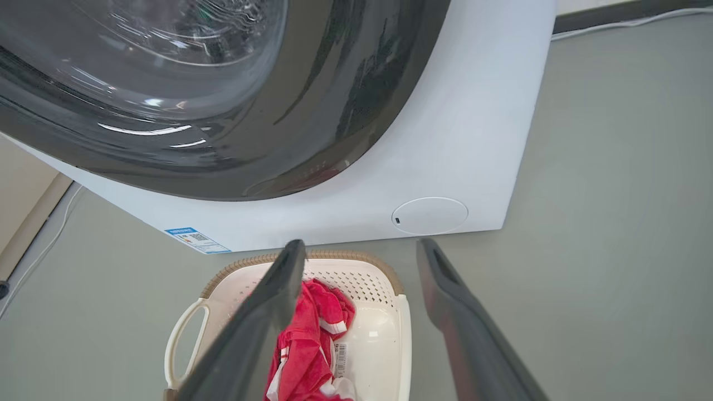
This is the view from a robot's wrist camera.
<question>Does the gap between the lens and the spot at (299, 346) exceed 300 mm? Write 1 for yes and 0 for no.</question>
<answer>1</answer>
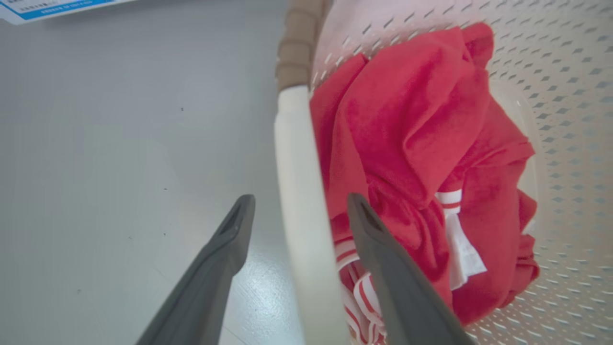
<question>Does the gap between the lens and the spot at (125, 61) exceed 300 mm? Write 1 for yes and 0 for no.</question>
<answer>0</answer>
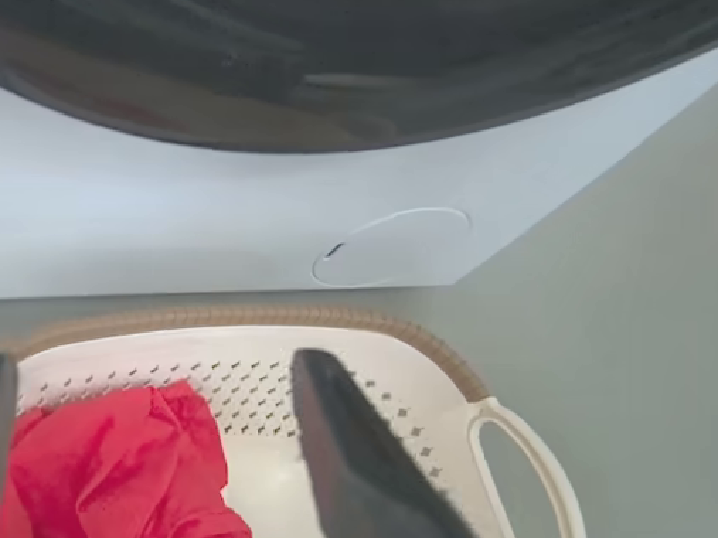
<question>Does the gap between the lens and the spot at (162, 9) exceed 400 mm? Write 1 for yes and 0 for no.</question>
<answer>0</answer>
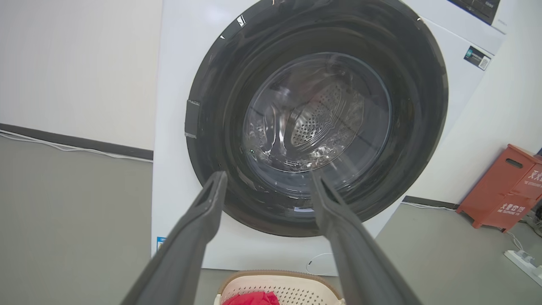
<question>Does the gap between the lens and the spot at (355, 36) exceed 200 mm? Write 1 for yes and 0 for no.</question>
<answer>1</answer>
